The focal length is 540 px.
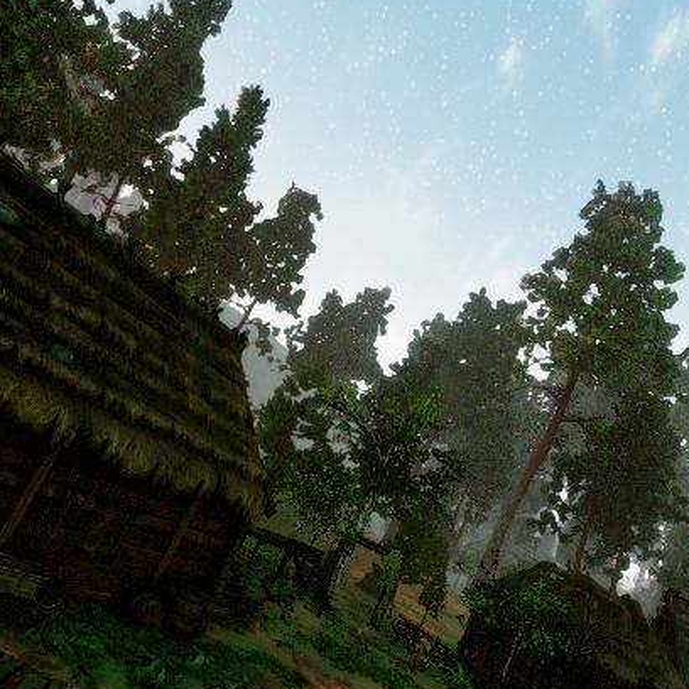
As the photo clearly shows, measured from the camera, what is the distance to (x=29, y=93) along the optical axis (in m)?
33.8

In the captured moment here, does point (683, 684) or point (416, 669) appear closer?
point (416, 669)

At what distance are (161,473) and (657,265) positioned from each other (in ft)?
225

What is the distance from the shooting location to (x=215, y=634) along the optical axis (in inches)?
526

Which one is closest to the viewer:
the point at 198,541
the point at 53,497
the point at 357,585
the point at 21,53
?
the point at 53,497

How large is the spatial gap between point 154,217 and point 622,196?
56072 mm

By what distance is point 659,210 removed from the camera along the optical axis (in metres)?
71.4

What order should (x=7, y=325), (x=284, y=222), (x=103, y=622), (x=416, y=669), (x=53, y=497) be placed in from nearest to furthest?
(x=7, y=325) → (x=53, y=497) → (x=103, y=622) → (x=416, y=669) → (x=284, y=222)

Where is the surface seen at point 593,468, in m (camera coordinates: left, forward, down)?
(-25.37, 58.13, 12.89)

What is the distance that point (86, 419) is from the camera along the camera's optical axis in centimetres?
972

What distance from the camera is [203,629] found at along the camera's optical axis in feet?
40.5

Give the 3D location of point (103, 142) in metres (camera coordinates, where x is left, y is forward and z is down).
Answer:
(19.91, 43.21, -16.57)

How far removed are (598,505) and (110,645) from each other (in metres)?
58.0

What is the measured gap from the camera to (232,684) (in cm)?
990

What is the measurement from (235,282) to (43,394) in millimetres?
50091

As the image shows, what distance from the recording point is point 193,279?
1992 inches

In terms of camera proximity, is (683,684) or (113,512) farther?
(683,684)

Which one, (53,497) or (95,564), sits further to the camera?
(95,564)

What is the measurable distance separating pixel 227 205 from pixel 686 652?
48768 mm

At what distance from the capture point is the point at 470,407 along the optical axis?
72.9 meters

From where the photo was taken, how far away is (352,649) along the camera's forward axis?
60.4ft

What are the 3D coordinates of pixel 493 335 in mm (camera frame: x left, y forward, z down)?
(-19781, 75340, -1171)

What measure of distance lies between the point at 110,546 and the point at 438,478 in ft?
90.9
